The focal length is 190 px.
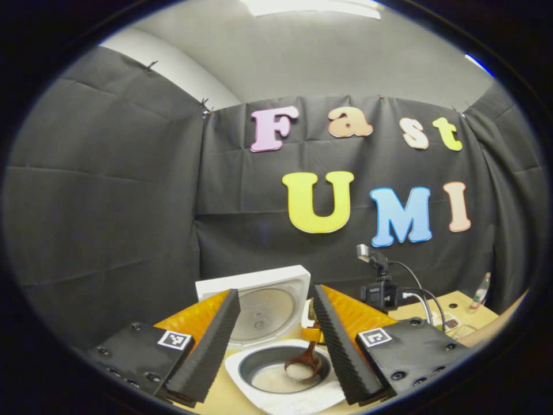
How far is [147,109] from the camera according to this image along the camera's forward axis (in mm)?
651

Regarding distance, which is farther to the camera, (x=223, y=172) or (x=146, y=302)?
(x=223, y=172)

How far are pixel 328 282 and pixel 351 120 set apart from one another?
1.056 m

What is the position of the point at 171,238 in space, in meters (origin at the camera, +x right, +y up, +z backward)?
(-0.527, -0.180, -0.811)

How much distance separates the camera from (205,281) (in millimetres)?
305

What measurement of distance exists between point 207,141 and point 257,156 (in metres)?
0.393

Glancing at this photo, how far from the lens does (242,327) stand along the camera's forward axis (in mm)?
353

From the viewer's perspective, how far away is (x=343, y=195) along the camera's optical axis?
0.897 metres

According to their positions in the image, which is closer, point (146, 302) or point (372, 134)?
point (146, 302)

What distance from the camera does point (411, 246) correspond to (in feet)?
2.478

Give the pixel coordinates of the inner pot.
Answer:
(272, 368)

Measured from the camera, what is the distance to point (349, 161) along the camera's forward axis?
0.915 metres

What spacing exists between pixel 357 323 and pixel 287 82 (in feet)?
9.286

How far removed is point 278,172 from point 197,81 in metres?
1.800

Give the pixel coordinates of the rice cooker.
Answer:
(239,374)

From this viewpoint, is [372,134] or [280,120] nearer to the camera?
[372,134]

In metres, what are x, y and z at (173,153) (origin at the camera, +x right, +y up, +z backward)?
(-0.571, 0.345, -0.866)

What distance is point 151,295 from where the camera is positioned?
0.609 meters

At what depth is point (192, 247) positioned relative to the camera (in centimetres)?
93.3
